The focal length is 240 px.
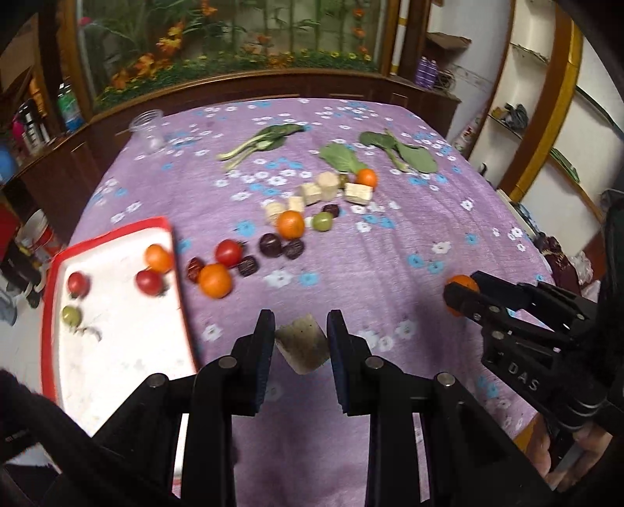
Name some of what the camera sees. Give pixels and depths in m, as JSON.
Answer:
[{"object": "red-rimmed white tray", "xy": [116, 351], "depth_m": 0.187}, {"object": "pale cut chunk", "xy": [302, 344], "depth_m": 0.116}]

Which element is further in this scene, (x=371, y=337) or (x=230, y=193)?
(x=230, y=193)

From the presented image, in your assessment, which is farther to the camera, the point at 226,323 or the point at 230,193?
the point at 230,193

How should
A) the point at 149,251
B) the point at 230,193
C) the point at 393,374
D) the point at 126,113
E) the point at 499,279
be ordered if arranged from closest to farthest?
the point at 393,374
the point at 499,279
the point at 149,251
the point at 230,193
the point at 126,113

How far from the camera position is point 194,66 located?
2.932 ft

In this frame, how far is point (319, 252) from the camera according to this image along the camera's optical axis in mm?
285

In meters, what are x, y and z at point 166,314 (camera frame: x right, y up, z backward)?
(-0.143, -0.063, -0.224)

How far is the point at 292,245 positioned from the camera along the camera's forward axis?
0.271 m

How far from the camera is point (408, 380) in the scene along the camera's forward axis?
0.218ft

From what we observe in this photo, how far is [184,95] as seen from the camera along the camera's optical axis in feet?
3.093

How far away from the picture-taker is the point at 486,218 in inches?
13.69

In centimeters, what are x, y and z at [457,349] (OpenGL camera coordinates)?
(17.8, -10.6, -21.2)

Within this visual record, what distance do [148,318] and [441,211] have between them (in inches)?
17.37

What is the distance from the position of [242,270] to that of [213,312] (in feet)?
0.179

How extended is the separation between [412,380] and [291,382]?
0.513ft

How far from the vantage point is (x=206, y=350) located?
0.685ft

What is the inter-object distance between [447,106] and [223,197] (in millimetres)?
1730

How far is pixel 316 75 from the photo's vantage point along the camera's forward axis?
1.075m
